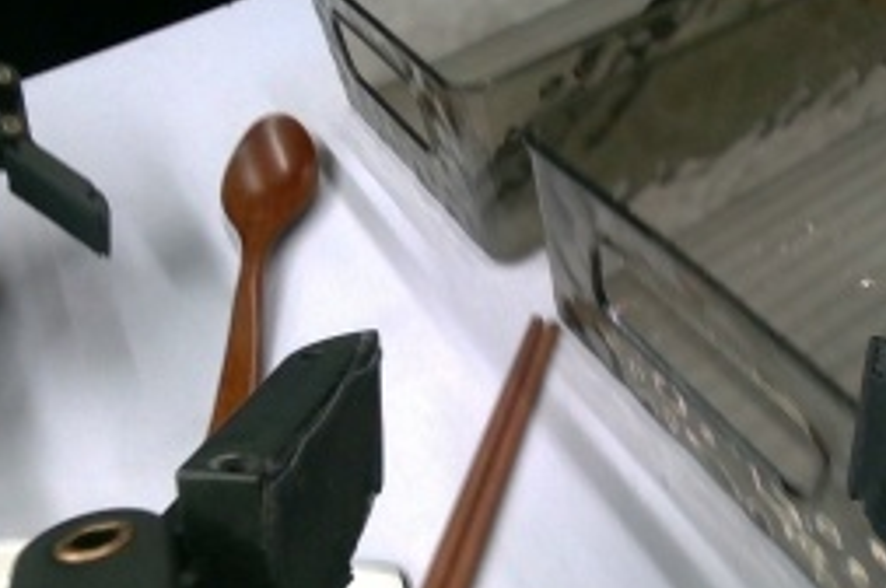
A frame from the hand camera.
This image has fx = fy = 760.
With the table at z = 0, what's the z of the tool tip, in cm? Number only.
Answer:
10.8
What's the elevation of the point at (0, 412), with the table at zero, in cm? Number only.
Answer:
0.0
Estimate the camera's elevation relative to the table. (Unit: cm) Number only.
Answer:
20.0
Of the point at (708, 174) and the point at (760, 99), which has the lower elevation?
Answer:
point at (708, 174)
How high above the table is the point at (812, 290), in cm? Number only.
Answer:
0.0
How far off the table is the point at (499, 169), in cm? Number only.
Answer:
4.4
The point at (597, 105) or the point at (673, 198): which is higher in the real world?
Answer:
point at (597, 105)
